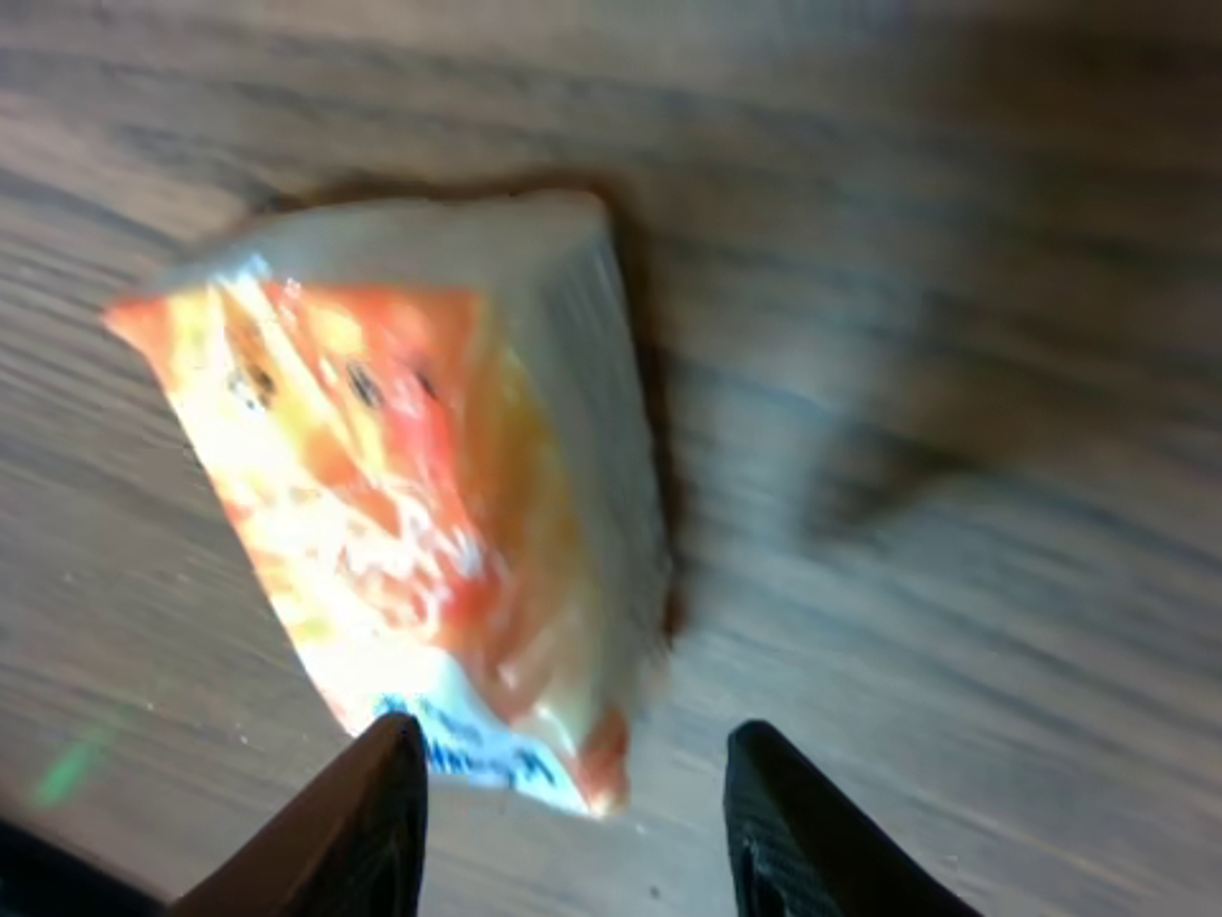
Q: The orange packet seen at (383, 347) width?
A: approximately 5.1 centimetres
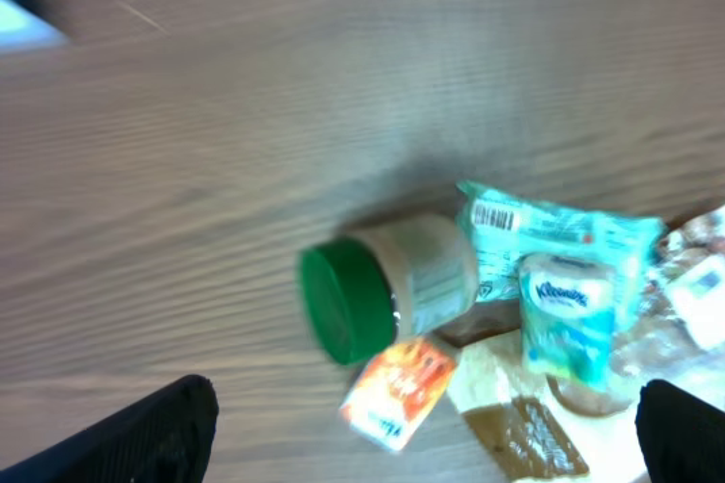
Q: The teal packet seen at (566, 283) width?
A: approximately 4.8 centimetres
